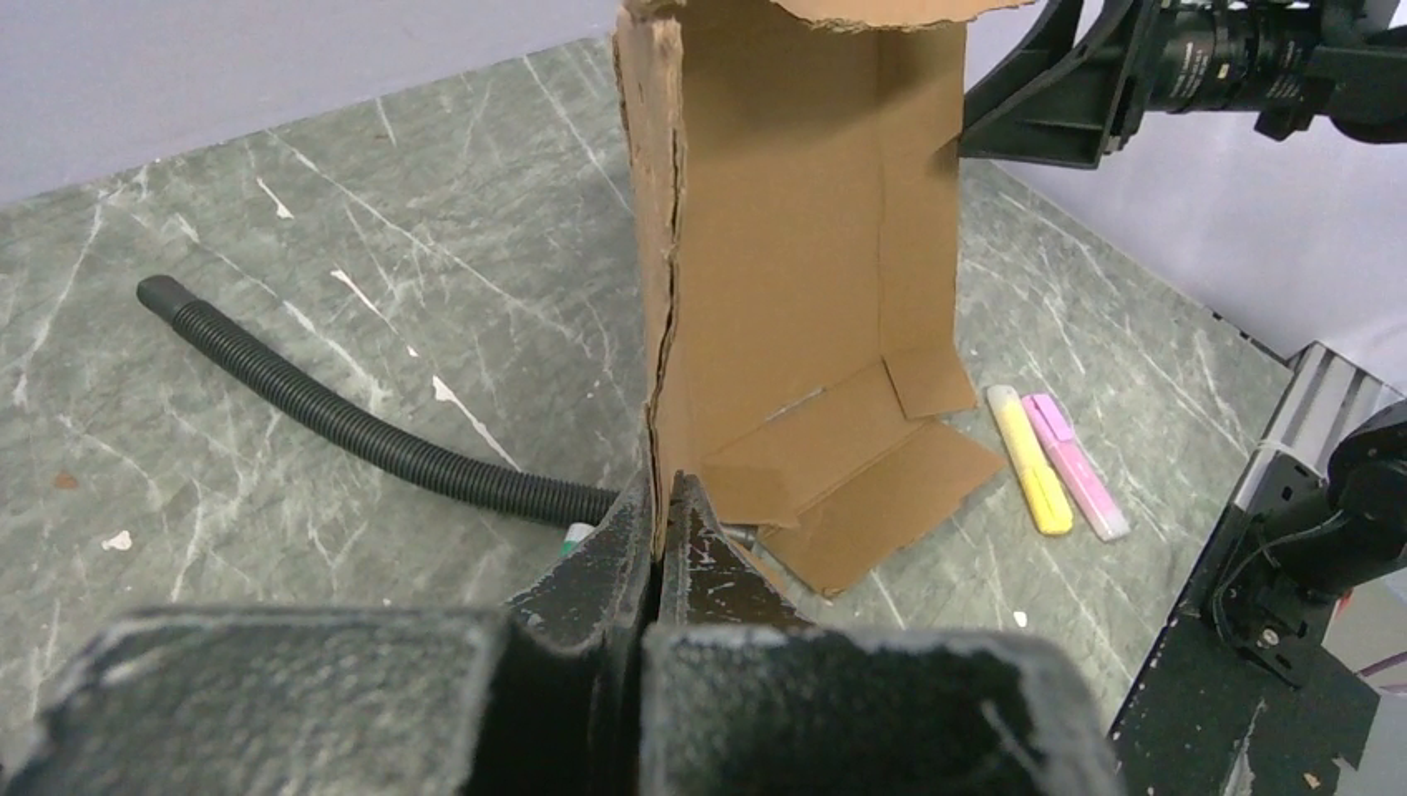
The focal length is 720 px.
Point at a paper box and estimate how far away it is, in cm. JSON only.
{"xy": [793, 95], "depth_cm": 39.2}
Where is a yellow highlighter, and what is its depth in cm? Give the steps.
Location: (1042, 490)
Edge pixels: (1000, 385), (1060, 534)
Size in the image = √((1060 - 1000)² + (534 - 385)²) = 161 px
Actual size ≈ 11.9 cm
Distance from the camera = focal length · actual size / size in the image = 720 · 11.9 / 161 = 53.2 cm
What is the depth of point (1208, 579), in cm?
48.8
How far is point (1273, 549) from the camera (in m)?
0.486
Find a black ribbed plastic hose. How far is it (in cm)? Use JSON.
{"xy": [467, 480], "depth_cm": 39.8}
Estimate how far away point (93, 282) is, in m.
0.440
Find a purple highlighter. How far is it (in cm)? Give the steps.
Location: (1057, 438)
Edge pixels: (1032, 395), (1116, 538)
Size in the image = √((1116 - 1032)² + (538 - 395)²) = 166 px
Actual size ≈ 11.5 cm
Distance from the camera = focal length · actual size / size in the image = 720 · 11.5 / 166 = 49.9 cm
